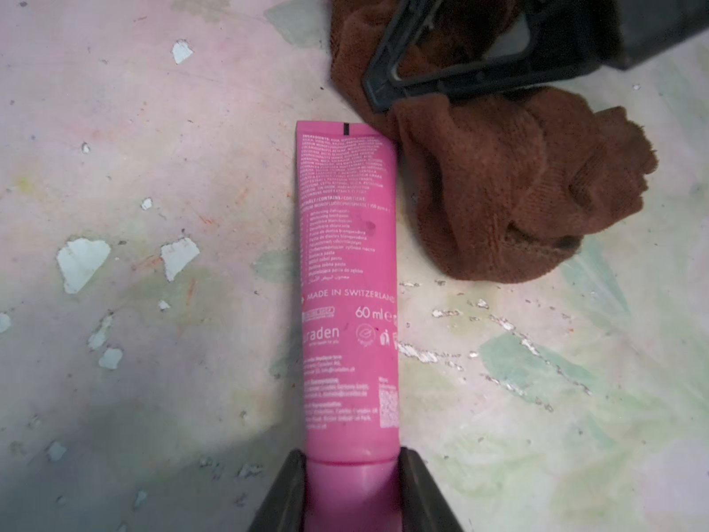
what is distance of the spot at pixel (375,428) to the camera
Give it in inches. Digits only.
3.3
what is distance of the spot at pixel (332,197) to the camera
Give it in inches. Digits only.
4.5
what is distance of the spot at pixel (625,497) to the camera
Give it in inches. Digits only.
4.2
what is distance of the spot at pixel (56,138) to the camera
Give it in inches. Digits only.
4.8
what is distance of the spot at pixel (513,452) to the camera
Give it in inches. Digits only.
4.2
